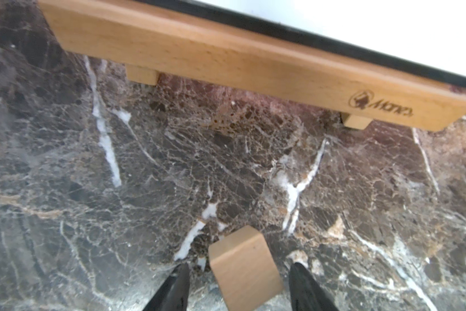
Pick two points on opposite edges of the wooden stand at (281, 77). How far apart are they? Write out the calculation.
Actual size ≈ 18.9 cm
Endpoints: (45, 18), (453, 121)
Size in the image = sqrt((453 - 45)^2 + (121 - 18)^2) = 421 px
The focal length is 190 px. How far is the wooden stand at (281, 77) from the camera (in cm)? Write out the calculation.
Distance = focal length * actual size / size in the image = 190 * 18.9 / 421 = 8.5 cm
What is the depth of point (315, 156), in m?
0.140
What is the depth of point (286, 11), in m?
0.081
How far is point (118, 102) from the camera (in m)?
0.122
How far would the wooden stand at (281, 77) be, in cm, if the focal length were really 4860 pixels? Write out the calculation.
Distance = focal length * actual size / size in the image = 4860 * 18.9 / 421 = 218.2 cm
